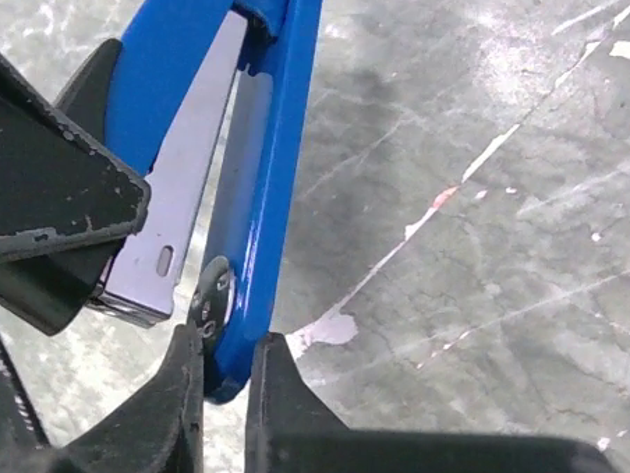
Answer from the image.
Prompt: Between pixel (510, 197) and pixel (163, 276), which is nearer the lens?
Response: Pixel (163, 276).

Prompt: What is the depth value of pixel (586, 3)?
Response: 8.1 in.

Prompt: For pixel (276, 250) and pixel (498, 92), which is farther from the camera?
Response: Pixel (498, 92).

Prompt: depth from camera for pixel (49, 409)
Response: 10.0 in.

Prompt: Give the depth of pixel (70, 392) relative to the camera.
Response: 9.9 in.

